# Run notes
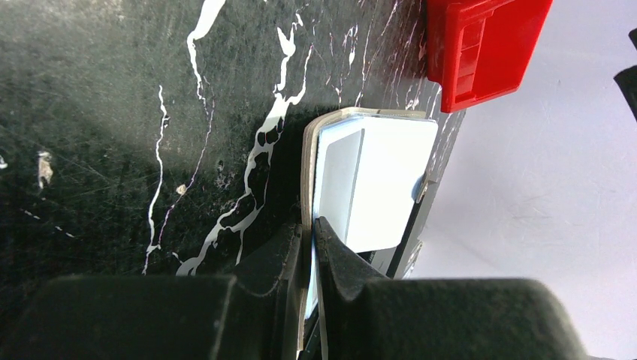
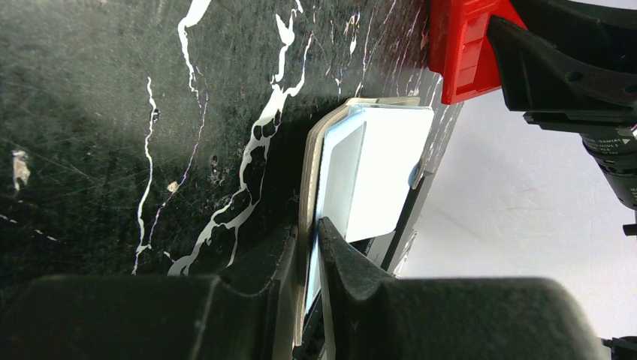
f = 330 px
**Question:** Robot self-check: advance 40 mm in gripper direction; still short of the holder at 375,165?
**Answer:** yes

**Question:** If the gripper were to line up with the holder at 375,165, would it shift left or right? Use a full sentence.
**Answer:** With respect to the fingers, the holder at 375,165 is located on the right.

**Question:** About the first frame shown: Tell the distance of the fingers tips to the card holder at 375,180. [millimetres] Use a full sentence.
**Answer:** The separation between the fingertips and the card holder at 375,180 measures 73 mm.

